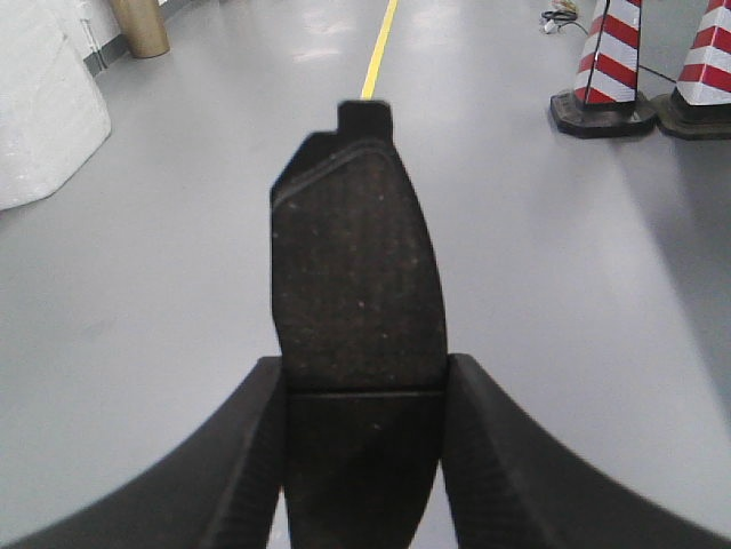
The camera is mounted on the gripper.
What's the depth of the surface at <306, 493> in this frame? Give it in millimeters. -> 134 mm
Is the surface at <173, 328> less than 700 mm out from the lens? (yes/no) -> no
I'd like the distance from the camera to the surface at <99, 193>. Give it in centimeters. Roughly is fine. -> 227 cm
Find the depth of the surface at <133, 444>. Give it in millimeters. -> 1308 mm
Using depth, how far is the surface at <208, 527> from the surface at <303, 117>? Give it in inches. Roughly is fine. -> 104 in
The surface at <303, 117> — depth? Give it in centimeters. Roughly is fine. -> 262 cm
